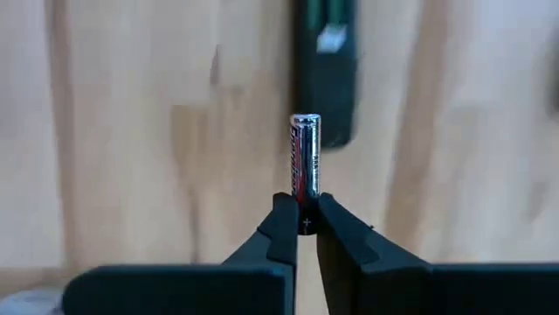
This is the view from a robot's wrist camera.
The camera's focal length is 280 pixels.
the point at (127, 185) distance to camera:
0.171 m
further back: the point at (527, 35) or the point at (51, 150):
The point at (527, 35)
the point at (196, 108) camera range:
0.173 m
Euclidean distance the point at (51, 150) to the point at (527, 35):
0.336 m
